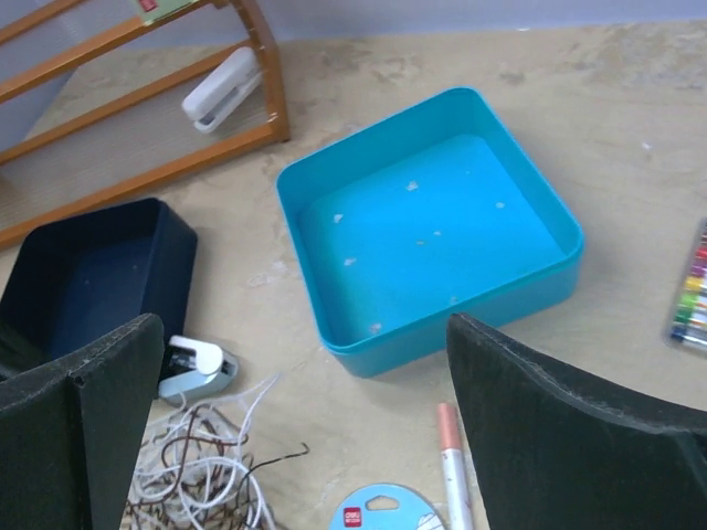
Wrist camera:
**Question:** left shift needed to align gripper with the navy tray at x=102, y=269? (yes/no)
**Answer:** Yes

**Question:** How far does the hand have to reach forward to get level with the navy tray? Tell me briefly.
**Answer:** 9.9in.

